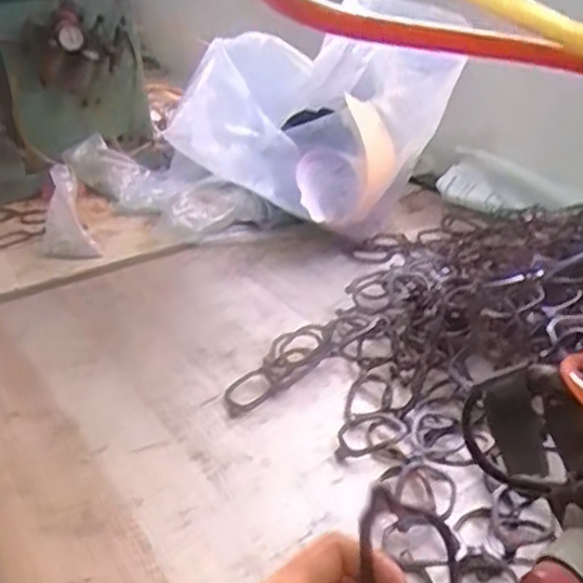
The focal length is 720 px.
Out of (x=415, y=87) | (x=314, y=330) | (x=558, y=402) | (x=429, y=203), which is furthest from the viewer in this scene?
(x=429, y=203)

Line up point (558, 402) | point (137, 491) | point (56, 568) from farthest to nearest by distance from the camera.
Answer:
1. point (137, 491)
2. point (56, 568)
3. point (558, 402)

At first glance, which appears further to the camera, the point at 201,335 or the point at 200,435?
the point at 201,335

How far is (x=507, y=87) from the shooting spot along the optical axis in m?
1.014

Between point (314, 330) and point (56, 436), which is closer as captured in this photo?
point (56, 436)

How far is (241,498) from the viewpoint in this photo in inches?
23.39

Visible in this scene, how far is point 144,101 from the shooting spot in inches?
42.01

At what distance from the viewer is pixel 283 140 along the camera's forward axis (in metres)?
0.862

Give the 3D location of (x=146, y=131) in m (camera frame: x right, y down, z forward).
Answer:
(-0.222, -0.244, 1.097)

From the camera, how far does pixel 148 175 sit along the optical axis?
109.1 cm

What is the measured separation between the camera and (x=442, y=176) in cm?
107.2

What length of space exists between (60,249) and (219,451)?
0.405m

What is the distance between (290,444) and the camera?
0.646 metres

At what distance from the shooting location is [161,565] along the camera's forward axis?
21.20 inches

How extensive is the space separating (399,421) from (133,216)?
1.732 feet

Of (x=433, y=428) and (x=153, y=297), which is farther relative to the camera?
(x=153, y=297)

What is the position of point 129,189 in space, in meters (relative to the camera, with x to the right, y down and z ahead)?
(-0.246, -0.154, 1.085)

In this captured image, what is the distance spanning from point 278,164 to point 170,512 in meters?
0.438

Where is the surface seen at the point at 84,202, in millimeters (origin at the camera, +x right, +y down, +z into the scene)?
(-298, -128, 1030)

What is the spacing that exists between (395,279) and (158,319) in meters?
0.273

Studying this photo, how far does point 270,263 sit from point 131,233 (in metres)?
0.202

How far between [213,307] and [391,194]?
0.886ft

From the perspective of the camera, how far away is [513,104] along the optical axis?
1.030 metres
